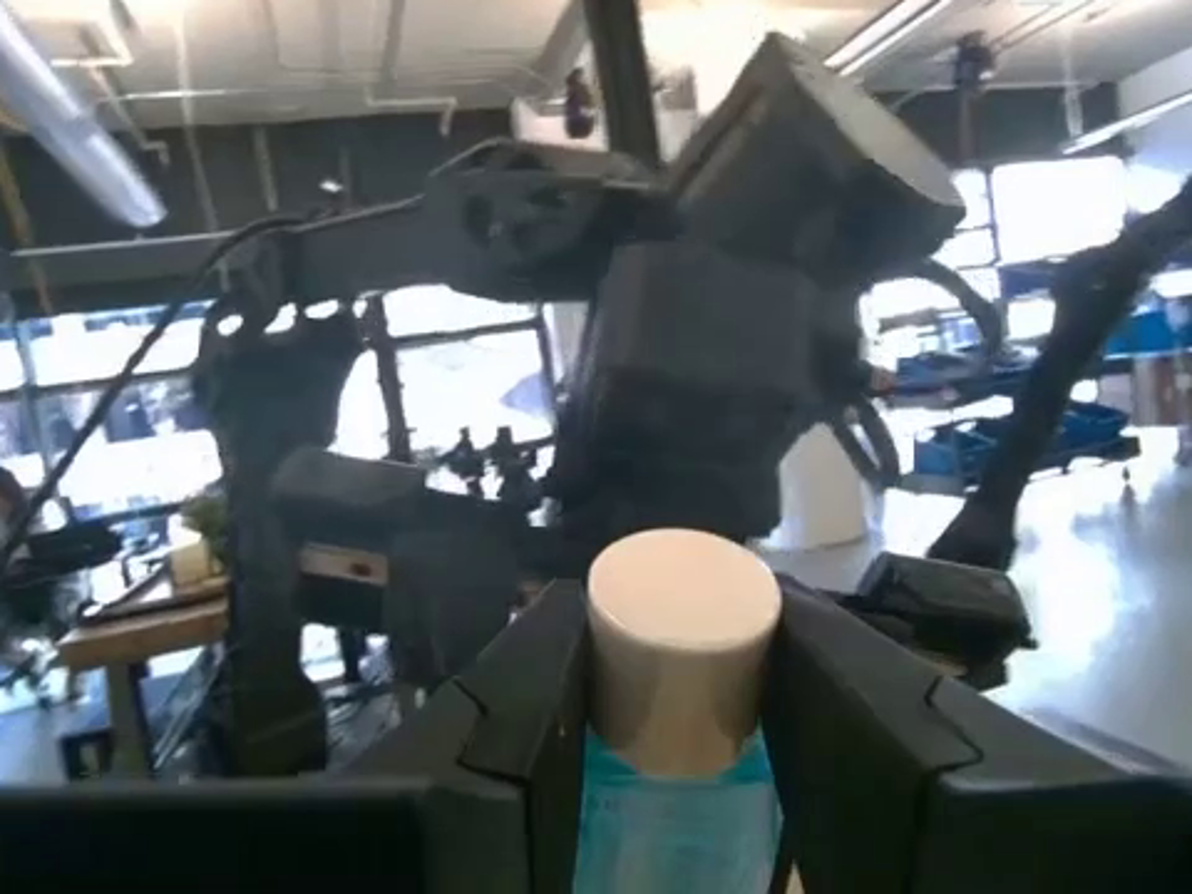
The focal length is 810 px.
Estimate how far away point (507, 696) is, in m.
0.070
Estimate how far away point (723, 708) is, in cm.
8.9
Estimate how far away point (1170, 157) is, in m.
5.101
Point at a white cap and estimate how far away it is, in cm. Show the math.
Location: (686, 599)
Edges: (685, 530), (685, 776)
Span in pixels = 776 - 530 = 246 px
Real span: about 2.9 cm
Distance from the camera = focal length * real span / span in pixels = 810 * 2.9 / 246 = 9.5 cm
